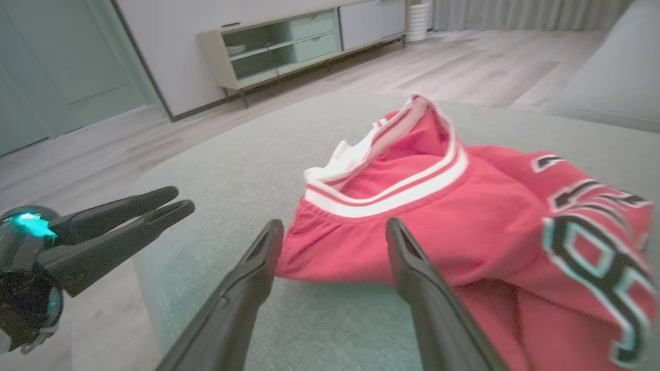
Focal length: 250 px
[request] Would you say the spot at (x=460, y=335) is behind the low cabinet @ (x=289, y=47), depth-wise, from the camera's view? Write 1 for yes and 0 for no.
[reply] 0
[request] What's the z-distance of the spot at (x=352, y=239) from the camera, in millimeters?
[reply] 158 mm from the camera.
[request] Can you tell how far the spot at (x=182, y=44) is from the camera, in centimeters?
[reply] It's about 175.0 cm away.
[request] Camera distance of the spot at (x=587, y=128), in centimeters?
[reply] 26.5 cm.
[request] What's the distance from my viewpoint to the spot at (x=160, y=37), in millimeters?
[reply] Looks like 1667 mm.
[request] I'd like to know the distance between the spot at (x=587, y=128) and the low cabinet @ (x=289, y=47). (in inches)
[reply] My estimate is 83.1 in.
